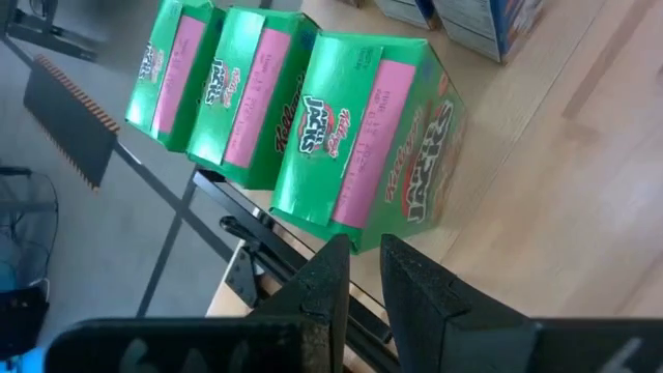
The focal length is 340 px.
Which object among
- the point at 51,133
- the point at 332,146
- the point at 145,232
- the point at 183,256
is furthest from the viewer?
the point at 51,133

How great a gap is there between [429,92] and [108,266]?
2.571 meters

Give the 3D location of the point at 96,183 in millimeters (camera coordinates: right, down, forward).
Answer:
(-1592, -38, 2229)

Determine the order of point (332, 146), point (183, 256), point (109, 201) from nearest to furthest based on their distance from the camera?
point (332, 146)
point (183, 256)
point (109, 201)

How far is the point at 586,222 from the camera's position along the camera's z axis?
0.297 meters

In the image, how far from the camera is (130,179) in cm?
204.1

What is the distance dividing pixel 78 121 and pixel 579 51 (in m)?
2.907

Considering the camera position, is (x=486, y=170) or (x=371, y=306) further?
(x=371, y=306)

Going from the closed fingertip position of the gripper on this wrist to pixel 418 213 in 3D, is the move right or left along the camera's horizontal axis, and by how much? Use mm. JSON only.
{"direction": "right", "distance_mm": 29}

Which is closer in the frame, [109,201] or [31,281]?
[109,201]

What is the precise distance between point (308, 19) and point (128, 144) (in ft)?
7.565

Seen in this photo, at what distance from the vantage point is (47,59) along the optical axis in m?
2.593

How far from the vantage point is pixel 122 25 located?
2119 mm

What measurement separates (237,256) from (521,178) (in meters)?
0.360

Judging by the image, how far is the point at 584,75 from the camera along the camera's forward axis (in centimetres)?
30.0

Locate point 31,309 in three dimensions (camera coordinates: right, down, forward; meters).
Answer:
(-2.226, 0.880, 2.444)

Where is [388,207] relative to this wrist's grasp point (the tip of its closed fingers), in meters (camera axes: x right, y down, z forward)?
(0.010, -0.012, 0.013)

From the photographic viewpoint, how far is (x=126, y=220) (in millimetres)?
2054

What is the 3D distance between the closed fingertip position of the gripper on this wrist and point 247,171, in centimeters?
5.9

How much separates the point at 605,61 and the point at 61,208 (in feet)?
10.253

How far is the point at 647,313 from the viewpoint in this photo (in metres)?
0.276

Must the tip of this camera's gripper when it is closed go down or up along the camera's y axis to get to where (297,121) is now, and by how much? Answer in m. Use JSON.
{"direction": "up", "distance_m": 0.043}

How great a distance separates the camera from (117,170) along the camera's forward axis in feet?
6.925

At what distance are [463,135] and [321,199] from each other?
0.125 meters

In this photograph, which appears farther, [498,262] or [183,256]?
[183,256]

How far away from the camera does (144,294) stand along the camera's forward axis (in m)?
1.954

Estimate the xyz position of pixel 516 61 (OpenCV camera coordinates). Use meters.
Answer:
(0.108, -0.076, 0.197)
